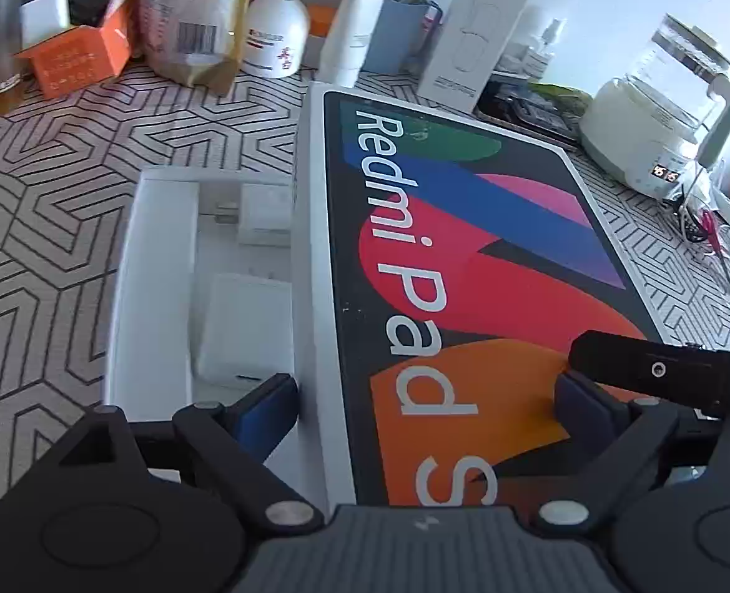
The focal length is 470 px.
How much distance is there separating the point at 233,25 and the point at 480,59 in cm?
27.3

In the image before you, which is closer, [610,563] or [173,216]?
[610,563]

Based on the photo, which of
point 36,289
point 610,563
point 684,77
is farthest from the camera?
point 684,77

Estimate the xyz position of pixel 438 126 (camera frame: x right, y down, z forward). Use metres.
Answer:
(0.036, -0.087, 0.226)

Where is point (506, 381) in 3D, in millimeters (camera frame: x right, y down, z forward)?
(45, 28, 143)

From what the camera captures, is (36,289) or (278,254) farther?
(278,254)

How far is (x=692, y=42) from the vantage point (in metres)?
0.389

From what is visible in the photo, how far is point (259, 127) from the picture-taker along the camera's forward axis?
1.243 ft

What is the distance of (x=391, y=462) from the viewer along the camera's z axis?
0.118m

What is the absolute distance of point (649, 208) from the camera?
0.524 metres

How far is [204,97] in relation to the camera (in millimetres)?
386

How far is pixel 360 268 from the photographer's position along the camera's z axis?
0.504ft

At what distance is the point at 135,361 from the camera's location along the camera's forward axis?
194 millimetres

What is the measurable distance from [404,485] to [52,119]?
398 millimetres

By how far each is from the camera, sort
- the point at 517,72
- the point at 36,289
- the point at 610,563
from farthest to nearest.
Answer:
1. the point at 517,72
2. the point at 36,289
3. the point at 610,563

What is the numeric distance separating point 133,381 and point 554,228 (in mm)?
206

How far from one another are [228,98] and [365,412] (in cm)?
37.1

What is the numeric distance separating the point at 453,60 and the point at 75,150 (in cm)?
39.6

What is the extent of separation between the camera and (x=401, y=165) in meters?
0.197

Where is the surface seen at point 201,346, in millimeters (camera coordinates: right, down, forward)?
(-79, 24, 214)

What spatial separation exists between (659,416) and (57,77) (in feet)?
1.510

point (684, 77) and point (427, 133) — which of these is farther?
point (684, 77)

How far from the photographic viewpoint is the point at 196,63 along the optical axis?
0.367 metres
